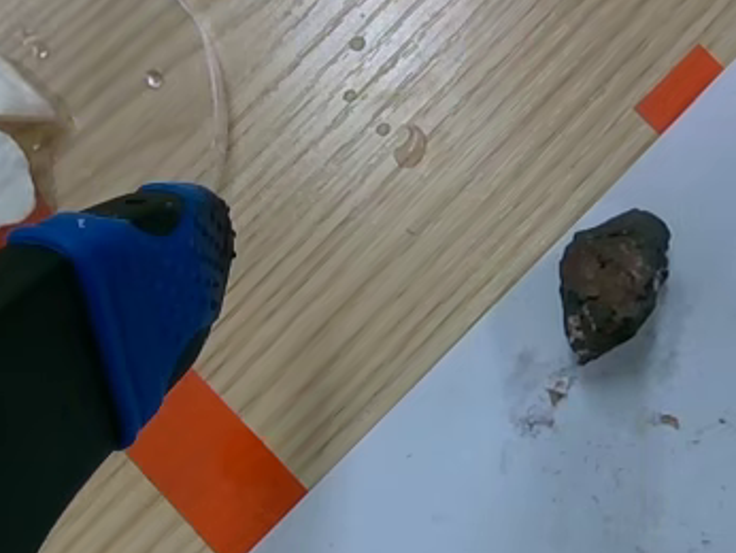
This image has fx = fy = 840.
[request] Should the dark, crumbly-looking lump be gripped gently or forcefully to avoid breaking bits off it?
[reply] Gently
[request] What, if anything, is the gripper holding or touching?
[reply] Nothing that can be seen
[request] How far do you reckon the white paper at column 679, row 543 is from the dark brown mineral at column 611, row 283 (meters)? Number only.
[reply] 0.051
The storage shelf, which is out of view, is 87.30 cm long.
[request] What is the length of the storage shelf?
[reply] The storage shelf is 87.30 cm long.
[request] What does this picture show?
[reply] A blue and black gripper finger is above a wood-grain table with orange tape, near a rough dark lump sitting on a white sheet-like surface.
